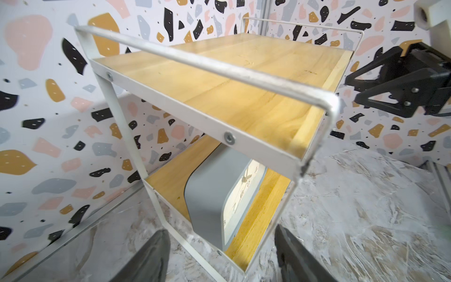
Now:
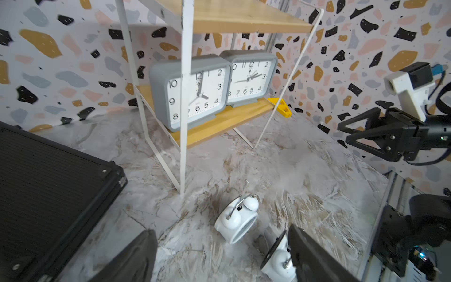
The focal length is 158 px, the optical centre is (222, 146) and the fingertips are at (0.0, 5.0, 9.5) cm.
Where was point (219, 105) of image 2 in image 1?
[259, 172]
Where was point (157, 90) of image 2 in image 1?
[205, 216]
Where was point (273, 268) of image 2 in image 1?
out of view
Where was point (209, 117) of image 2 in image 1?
[254, 196]
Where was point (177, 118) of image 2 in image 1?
[229, 228]
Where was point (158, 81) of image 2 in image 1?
[205, 208]
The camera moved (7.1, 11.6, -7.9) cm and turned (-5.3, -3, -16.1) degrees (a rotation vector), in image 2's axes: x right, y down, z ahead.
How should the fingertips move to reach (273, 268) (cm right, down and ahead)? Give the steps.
Match in image 1: out of view, so can't triangulate
Estimated depth: about 25.9 cm
Right of the camera: about 8.4 cm
Down from the camera: about 18.7 cm
From the fingertips = (right, down, depth) - fingertips = (8.4, 18.7, 25.9) - (0.0, 5.0, 9.5) = (8.4, 13.7, 16.4) cm
Would the fingertips close on that exact spot? no
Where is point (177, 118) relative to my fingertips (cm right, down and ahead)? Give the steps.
Match in image 1: (229, 228)
Lens distortion: small
Corrected for the turn = (229, 228) rotated by (5.3, 3, 16.1) degrees = (217, 210)
Disparity in y = 210 - 118 = 92 px
Pixels from centre = 210 - 146 = 64 px
Depth = (focal length * move down - pixels from centre * move ahead) / disparity = (158 * 11.6 - 64 * (-7.9)) / 92 = (1832.8 - (-505.6)) / 92 = 2338.4 / 92 = 25.4 cm
Right of the camera: about -7.2 cm
Down from the camera: about -4.2 cm
From the fingertips = (right, down, depth) - fingertips = (-7.2, -4.2, 25.4) - (0.0, 5.0, 9.5) = (-7.2, -9.2, 15.9) cm
Would the fingertips close on that exact spot? no
